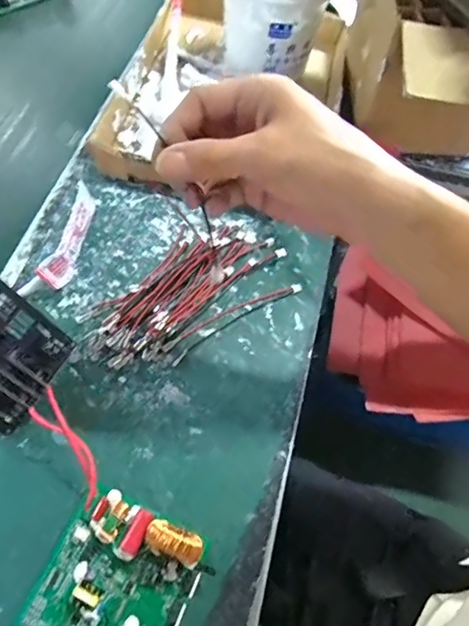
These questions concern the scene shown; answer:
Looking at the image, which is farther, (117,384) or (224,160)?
(117,384)

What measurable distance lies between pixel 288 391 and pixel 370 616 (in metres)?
0.230

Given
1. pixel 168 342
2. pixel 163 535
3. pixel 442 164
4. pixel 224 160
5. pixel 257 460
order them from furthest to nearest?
pixel 442 164
pixel 168 342
pixel 257 460
pixel 163 535
pixel 224 160

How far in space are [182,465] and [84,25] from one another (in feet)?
2.217

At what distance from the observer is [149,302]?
1.397 ft

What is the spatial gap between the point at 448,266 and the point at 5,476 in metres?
0.339

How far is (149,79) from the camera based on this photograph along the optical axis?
22.46 inches

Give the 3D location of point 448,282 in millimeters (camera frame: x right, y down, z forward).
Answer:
(131, -19, 296)

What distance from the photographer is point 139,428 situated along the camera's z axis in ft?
1.231

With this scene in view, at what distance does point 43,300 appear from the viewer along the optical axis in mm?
427

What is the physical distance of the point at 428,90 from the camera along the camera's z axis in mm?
393

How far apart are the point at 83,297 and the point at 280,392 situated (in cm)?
19.2

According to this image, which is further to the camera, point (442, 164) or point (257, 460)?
point (442, 164)

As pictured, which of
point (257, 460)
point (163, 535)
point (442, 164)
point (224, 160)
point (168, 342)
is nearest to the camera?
point (224, 160)

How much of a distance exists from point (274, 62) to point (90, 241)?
298mm

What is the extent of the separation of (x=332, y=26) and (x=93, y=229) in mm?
420

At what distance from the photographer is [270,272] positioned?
17.88 inches

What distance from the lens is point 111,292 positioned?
0.430 meters

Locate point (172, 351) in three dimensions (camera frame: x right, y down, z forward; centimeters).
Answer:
(-5.3, 3.3, 40.8)

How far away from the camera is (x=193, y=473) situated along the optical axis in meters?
0.361

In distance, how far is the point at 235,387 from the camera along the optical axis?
0.398m

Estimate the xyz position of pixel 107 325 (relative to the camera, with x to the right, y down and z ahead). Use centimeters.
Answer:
(-10.8, 1.0, 40.6)

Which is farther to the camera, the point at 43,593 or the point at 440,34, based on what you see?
the point at 440,34
